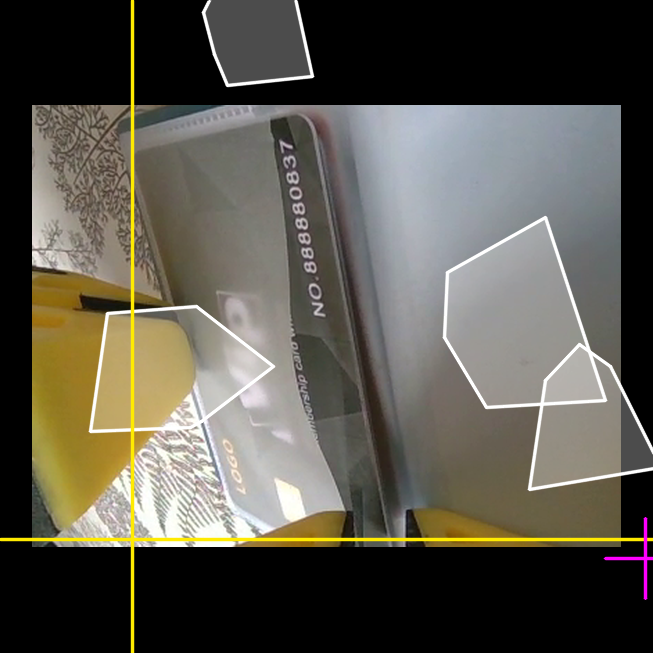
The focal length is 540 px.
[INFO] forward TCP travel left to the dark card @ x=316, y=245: 0.7 cm
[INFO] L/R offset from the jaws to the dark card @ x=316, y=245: left 0.9 cm
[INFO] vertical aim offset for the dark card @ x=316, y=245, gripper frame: up 4.9 cm
